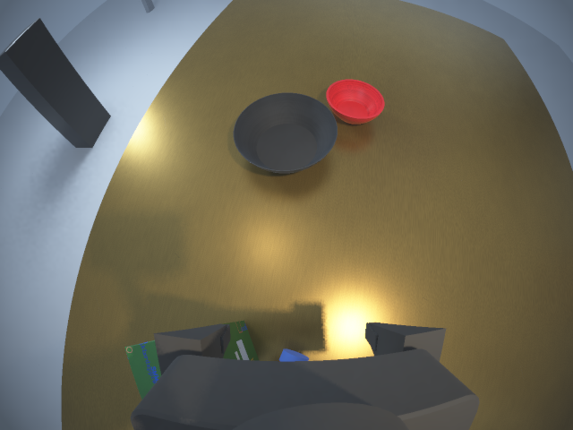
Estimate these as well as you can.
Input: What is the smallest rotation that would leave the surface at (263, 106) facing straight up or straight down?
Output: 64°
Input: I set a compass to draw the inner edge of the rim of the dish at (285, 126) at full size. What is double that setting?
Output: 14 cm
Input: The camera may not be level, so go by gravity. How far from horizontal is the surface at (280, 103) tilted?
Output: 62°
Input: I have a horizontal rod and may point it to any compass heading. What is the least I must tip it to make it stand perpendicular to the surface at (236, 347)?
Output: 0°
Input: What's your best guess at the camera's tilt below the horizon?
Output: 69°
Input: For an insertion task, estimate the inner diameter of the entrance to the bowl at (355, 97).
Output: 9 cm
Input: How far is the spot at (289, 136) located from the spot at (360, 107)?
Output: 14 cm
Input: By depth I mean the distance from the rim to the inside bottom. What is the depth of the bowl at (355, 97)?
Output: 3 cm
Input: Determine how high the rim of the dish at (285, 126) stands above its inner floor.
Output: 4 cm
